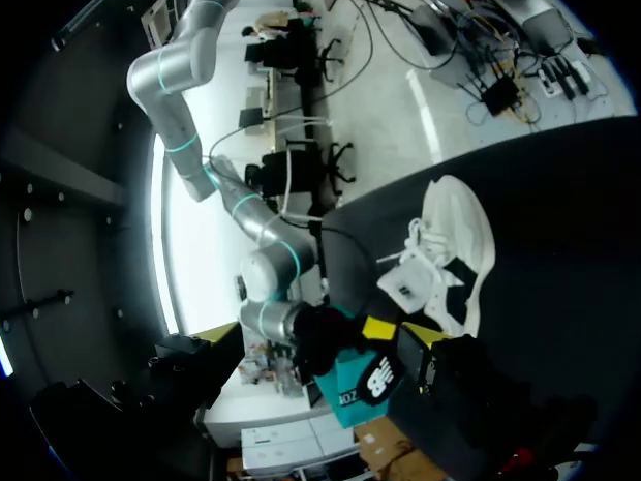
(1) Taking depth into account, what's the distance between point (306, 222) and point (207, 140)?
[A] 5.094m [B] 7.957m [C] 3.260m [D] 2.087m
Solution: D
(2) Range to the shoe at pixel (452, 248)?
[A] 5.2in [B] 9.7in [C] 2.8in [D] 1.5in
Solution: B
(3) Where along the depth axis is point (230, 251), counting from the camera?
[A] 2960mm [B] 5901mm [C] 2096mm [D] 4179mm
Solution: A
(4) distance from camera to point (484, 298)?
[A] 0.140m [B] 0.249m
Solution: B
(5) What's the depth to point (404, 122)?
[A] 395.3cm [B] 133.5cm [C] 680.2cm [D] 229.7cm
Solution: B
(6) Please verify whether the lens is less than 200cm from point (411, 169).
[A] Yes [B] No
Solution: A
